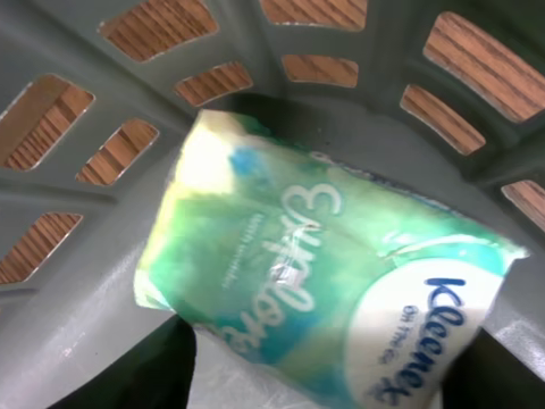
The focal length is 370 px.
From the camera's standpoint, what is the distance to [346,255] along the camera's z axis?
6.7cm

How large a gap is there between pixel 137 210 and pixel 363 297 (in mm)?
74

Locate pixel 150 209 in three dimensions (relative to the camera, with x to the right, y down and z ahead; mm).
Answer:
(-36, 2, 112)

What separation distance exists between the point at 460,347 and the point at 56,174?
92 millimetres

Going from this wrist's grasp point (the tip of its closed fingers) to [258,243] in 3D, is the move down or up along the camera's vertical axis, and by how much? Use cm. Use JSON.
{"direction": "up", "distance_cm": 2.6}

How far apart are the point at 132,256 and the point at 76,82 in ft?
0.196

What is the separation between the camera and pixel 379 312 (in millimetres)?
66

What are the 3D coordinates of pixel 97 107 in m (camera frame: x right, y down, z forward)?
(-0.036, -0.020, 0.079)

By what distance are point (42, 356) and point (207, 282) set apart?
0.084m

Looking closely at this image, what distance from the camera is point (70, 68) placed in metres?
0.068

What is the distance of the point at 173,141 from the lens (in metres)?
0.105

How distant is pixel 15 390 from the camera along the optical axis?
0.407ft

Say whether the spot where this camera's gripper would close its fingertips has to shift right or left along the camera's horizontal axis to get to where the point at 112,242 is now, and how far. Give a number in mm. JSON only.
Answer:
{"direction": "left", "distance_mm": 53}

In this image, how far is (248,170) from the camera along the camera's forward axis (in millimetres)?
74

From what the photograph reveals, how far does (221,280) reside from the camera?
73 mm

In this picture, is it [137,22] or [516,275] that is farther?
[137,22]

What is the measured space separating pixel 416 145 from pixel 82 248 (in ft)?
0.328

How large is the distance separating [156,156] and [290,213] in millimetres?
52

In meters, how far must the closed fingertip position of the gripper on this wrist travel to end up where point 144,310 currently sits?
0.049

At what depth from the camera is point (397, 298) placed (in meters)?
0.065

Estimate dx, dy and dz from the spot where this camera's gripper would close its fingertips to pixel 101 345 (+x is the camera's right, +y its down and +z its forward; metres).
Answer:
(-0.059, 0.011, 0.024)

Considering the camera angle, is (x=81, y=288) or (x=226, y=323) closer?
(x=226, y=323)

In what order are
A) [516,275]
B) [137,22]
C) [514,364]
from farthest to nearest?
[137,22]
[516,275]
[514,364]

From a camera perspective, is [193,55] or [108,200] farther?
[108,200]

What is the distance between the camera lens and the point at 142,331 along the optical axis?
0.380ft

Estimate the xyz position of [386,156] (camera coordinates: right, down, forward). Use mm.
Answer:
(31, -13, 99)

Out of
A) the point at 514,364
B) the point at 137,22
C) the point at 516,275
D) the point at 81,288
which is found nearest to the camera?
the point at 514,364
